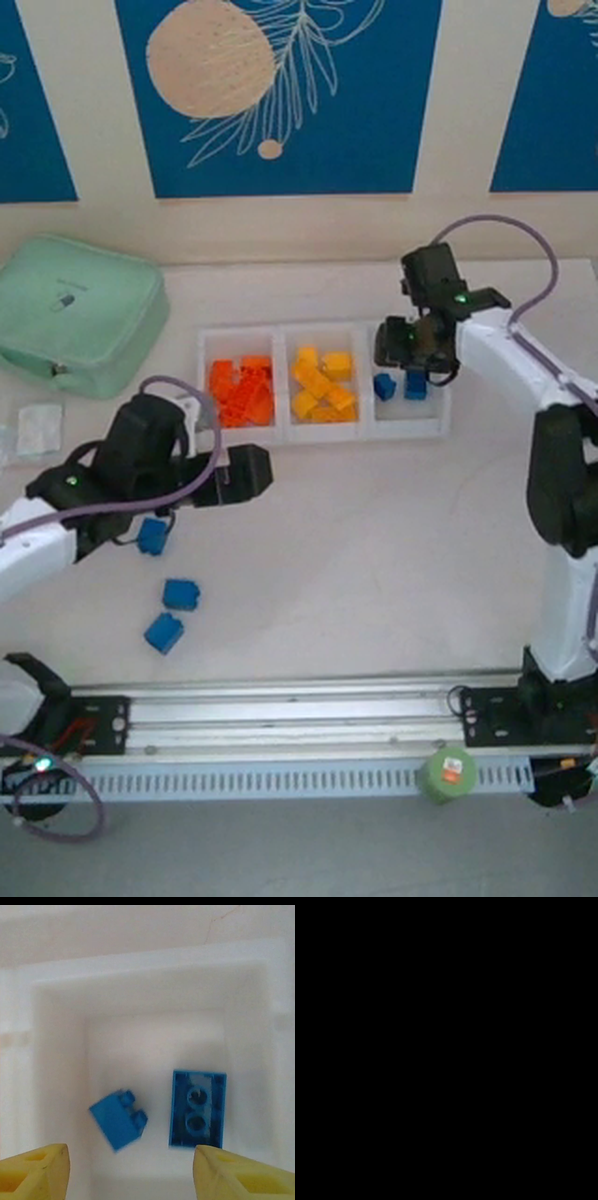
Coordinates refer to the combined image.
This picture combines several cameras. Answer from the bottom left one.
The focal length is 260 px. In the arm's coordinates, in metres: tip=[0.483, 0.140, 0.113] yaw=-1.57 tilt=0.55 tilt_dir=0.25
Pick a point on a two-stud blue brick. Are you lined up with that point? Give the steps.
Two-stud blue brick: at (118, 1121)
Going straight down, the gripper lands at: (148, 1124)
Gap right in the image ≈ -0.017 m
Gap up in the image ≈ 0.003 m
Image right, in the arm's axes = (cos(yaw), sin(yaw)) = (cos(-1.57), sin(-1.57)) = (0.001, -1.000)
Image up, in the arm's axes = (-sin(yaw), cos(yaw)) = (1.000, 0.001)
Move = gap right × image right + gap up × image up = -0.017 × (0.001, -1.000) + 0.003 × (1.000, 0.001) = (0.003, 0.017) m
New position = tip + move = (0.483, 0.140) + (0.003, 0.017) = (0.486, 0.157) m
Length of the move = √(0.003² + 0.017²) = 0.017 m
Lined up (within 0.02 m)? 0.017 < 0.02, so yes
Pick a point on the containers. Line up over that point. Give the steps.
Containers: at (149, 968)
Going straight down, the gripper lands at: (148, 1124)
Gap right in the image ≈ 0.005 m
Gap up in the image ≈ 0.076 m
Image right, in the arm's axes = (cos(yaw), sin(yaw)) = (cos(-1.57), sin(-1.57)) = (0.001, -1.000)
Image up, in the arm's axes = (-sin(yaw), cos(yaw)) = (1.000, 0.001)
Move = gap right × image right + gap up × image up = 0.005 × (0.001, -1.000) + 0.076 × (1.000, 0.001) = (0.076, -0.005) m
New position = tip + move = (0.483, 0.140) + (0.076, -0.005) = (0.559, 0.135) m
Length of the move = √(0.076² + (-0.005)²) = 0.076 m
Lined up before moving (within 0.02 m)? 0.076 ≥ 0.02, so no
